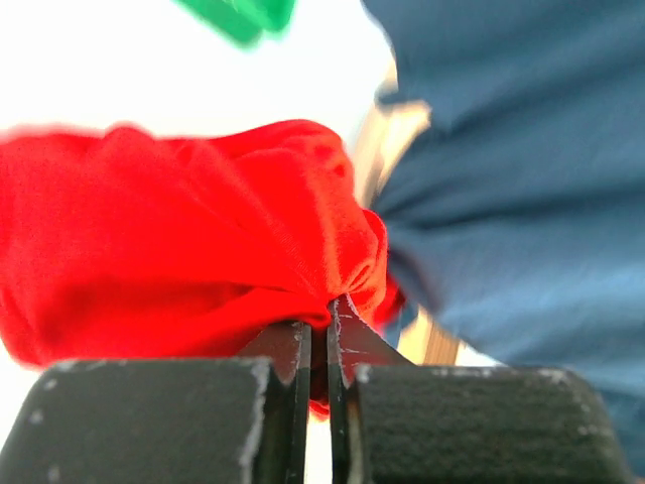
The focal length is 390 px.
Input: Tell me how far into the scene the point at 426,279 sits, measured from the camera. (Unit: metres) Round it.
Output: 0.34 metres
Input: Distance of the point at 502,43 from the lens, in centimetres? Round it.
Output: 27 centimetres
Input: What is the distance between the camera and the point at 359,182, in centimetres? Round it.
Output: 46 centimetres
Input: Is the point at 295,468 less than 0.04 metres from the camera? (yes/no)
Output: No
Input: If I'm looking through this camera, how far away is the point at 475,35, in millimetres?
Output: 268 millimetres
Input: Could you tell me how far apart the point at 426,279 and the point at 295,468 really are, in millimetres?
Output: 290 millimetres
